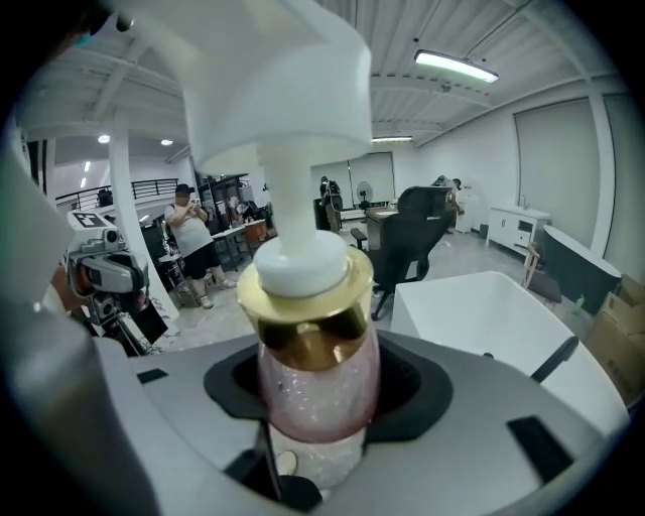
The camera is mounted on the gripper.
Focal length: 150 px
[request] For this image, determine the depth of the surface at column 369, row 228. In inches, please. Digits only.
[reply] 88.5
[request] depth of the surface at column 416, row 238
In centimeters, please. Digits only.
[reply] 84.5
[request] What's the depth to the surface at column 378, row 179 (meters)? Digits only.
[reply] 5.192
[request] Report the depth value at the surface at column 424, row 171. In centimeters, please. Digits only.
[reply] 450.2
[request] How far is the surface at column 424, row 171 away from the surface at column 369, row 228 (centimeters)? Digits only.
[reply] 451.8
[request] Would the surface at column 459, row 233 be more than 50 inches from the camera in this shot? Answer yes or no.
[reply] Yes
